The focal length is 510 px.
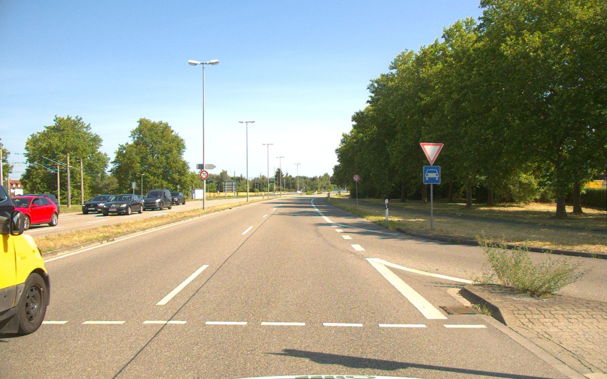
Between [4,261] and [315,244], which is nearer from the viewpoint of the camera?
[4,261]

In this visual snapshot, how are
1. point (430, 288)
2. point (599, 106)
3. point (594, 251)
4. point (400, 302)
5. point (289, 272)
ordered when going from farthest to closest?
point (599, 106) → point (594, 251) → point (289, 272) → point (430, 288) → point (400, 302)

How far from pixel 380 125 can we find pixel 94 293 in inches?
2126

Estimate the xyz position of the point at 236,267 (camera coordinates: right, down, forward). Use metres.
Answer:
(-1.45, 1.56, 10.22)

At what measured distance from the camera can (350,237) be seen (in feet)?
54.8

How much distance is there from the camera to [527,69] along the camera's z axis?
32.1 m

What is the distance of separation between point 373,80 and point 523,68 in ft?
111

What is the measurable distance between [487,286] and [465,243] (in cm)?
746

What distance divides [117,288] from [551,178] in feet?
90.9

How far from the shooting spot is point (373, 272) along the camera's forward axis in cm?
968

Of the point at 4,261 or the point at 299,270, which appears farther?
the point at 299,270

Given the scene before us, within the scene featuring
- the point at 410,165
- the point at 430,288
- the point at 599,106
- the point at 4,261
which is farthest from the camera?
the point at 410,165

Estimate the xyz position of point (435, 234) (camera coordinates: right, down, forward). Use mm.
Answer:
(4105, 1476, 16550)

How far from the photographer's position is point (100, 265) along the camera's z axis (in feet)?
34.5

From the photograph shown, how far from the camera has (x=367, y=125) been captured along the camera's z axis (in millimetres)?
62851

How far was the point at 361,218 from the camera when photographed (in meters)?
29.2

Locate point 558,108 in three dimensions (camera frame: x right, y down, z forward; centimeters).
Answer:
(1319, -390, 2693)

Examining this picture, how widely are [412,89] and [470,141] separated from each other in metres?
17.0

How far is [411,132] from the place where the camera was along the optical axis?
159 feet

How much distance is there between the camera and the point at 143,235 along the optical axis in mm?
17782

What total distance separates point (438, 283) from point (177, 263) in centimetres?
550

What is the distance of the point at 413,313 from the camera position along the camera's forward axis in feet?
21.1

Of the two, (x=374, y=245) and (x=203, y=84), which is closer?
(x=374, y=245)
